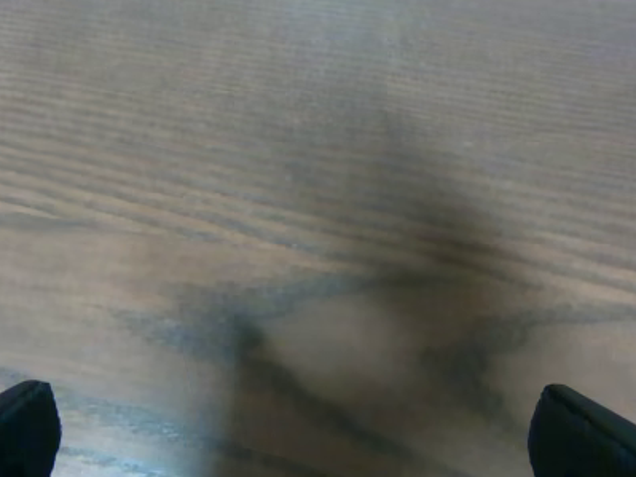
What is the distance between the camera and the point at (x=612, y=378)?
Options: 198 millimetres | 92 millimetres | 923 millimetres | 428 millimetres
198 millimetres
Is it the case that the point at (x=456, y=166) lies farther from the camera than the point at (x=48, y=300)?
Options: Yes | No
Yes
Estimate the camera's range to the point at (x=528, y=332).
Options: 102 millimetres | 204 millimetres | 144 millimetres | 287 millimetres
204 millimetres
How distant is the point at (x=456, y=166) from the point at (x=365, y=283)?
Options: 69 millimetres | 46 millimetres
69 millimetres
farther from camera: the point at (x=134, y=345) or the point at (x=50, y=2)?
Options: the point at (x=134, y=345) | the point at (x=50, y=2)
the point at (x=50, y=2)
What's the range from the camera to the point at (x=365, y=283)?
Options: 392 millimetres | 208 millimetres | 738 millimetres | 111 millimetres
208 millimetres
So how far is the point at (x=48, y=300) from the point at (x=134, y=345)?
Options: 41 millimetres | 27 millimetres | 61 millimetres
41 millimetres
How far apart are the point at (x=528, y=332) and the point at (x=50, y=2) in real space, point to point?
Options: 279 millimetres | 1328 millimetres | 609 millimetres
279 millimetres
